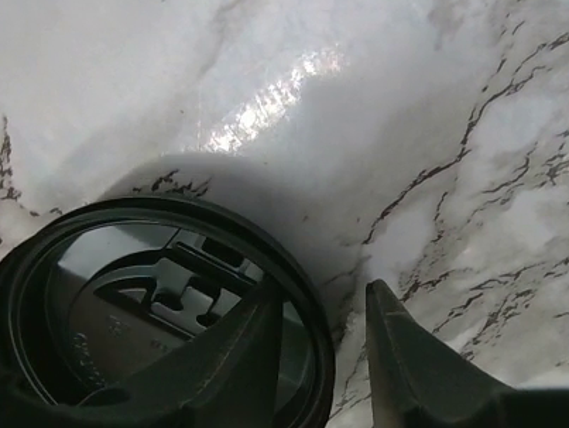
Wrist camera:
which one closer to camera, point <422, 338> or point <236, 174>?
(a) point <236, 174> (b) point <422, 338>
(b)
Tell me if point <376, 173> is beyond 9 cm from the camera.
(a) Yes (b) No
(a)
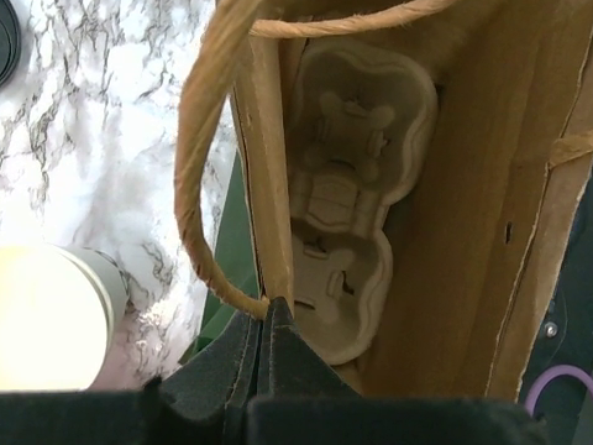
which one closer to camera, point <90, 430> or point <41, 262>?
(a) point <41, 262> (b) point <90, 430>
(b)
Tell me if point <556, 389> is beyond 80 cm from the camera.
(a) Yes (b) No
(b)
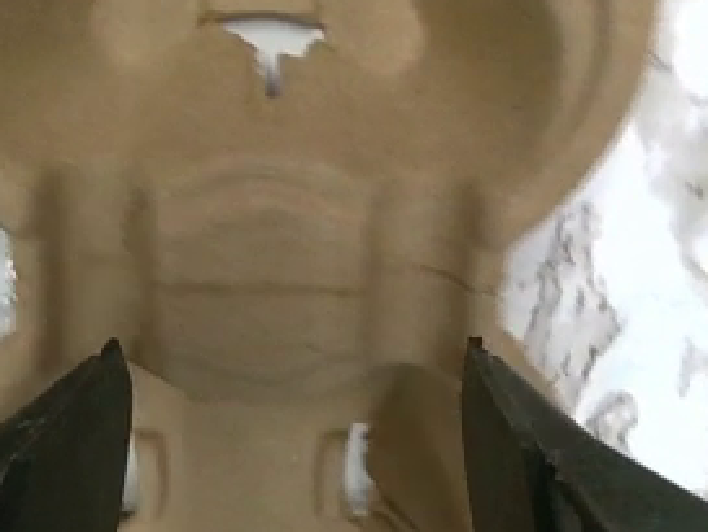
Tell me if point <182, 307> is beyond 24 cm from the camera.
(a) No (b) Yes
(a)
